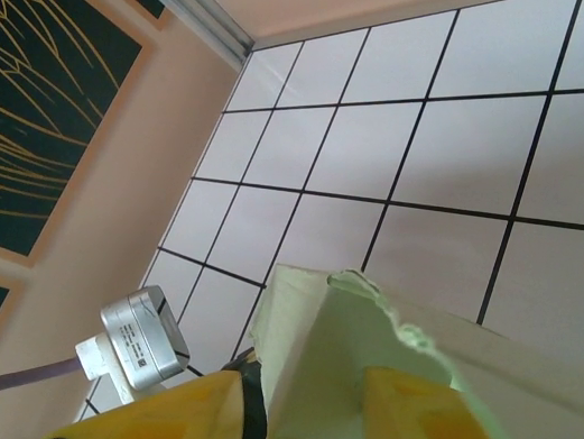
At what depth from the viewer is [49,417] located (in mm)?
552

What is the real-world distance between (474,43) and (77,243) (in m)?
0.500

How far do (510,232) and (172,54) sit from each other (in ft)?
1.678

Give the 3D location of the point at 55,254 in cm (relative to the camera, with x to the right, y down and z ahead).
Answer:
(-29.5, 4.3, 54.7)

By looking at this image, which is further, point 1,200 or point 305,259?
point 1,200

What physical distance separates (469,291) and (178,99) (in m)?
0.492

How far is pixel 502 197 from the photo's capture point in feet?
1.017

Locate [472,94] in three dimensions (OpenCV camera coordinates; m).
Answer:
(0.147, -0.102, 0.362)

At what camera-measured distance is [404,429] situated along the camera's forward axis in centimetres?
6.5

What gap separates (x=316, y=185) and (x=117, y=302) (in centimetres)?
26.5

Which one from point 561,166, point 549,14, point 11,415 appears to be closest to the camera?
point 561,166

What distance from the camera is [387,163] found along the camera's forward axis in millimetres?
388

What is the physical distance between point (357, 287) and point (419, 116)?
332 mm

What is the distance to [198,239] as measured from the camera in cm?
51.6

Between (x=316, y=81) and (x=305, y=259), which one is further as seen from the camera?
(x=316, y=81)

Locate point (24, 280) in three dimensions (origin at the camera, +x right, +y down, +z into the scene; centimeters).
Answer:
(-32.2, 7.3, 52.6)

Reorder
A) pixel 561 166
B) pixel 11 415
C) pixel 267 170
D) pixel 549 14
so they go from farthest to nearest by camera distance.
1. pixel 11 415
2. pixel 267 170
3. pixel 549 14
4. pixel 561 166

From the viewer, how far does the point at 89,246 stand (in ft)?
1.868

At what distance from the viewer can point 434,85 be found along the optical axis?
1.283 feet

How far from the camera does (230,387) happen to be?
0.268 feet

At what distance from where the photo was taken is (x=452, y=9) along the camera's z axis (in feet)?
1.367

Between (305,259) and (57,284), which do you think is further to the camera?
(57,284)

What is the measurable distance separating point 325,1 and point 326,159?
0.222 m
